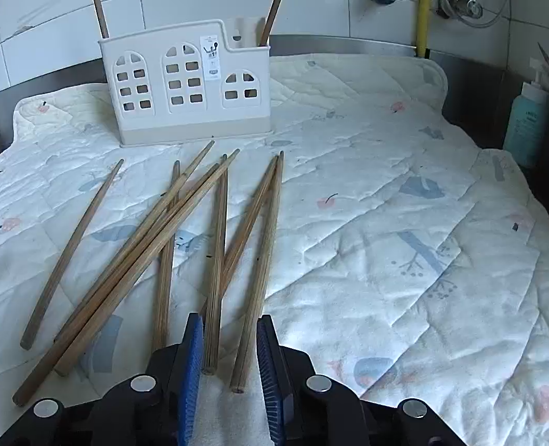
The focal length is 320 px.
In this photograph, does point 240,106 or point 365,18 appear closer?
point 240,106

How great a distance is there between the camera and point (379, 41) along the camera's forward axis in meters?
0.44

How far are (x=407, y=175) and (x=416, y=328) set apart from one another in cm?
17.9

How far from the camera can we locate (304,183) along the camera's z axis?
0.28 m

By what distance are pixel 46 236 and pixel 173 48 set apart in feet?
0.76

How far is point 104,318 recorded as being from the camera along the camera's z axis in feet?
0.49

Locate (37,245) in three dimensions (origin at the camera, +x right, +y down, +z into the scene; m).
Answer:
(-0.190, 0.016, 0.207)

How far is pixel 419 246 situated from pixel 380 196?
0.07 meters

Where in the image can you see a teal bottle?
(526, 125)

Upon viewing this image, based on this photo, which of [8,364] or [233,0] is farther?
[233,0]

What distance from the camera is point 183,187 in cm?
27.2

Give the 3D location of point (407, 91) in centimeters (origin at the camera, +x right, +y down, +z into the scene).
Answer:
(22.4, -21.6, 46.4)

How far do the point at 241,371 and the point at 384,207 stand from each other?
170mm

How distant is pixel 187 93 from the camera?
332 mm

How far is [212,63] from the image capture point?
0.32m

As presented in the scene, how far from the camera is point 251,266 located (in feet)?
0.63

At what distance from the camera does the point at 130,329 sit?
0.15 metres
